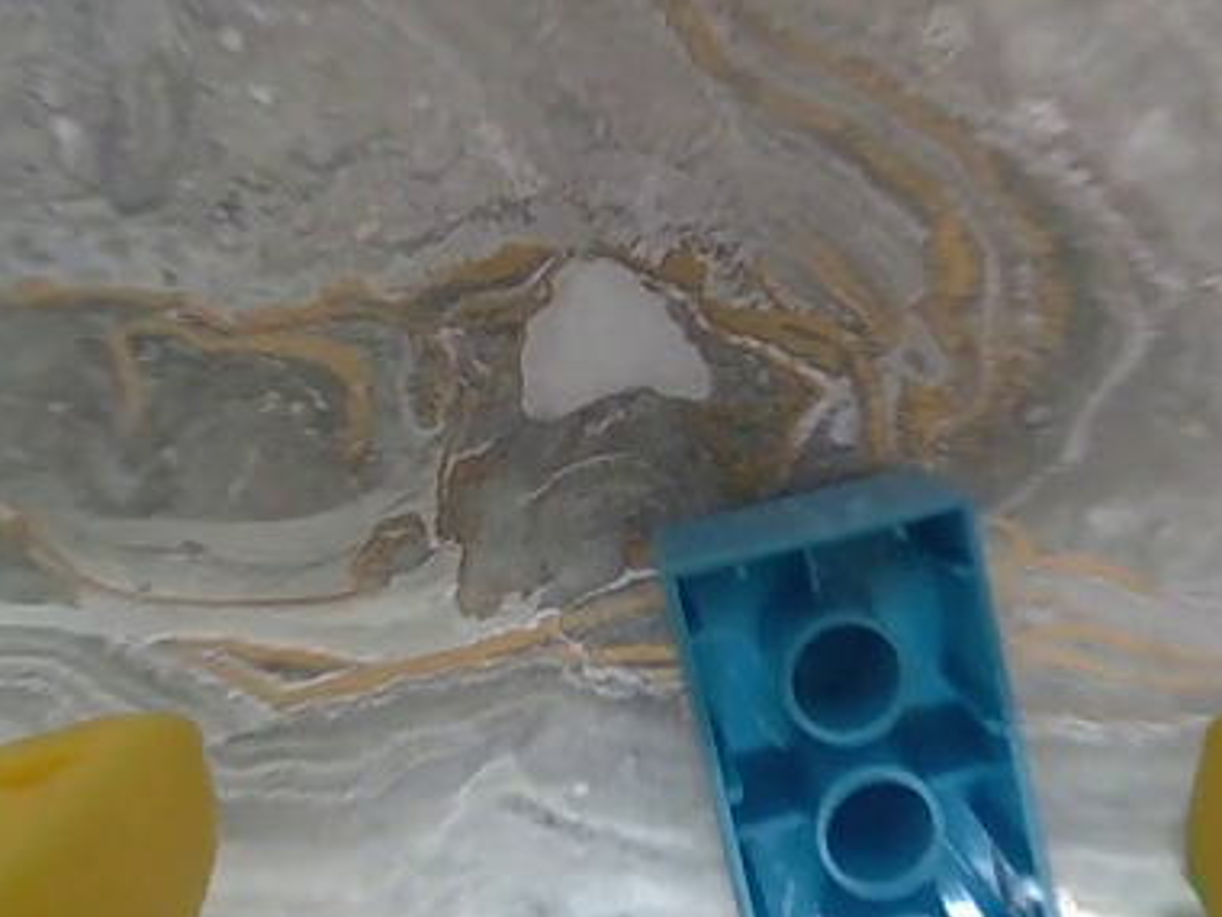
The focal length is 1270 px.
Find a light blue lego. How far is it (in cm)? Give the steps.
Pixel: (834, 612)
Edge pixels: (725, 837), (1023, 768)
Size in the image = sqrt((1023 - 725)**2 + (837 - 768)**2) = 306 px
Physical size ~ 3.1 cm
Distance = focal length * physical size / size in the image = 1270 * 3.1 / 306 = 12.9 cm
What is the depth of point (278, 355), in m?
0.142
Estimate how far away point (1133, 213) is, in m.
0.149
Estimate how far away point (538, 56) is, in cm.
14.4
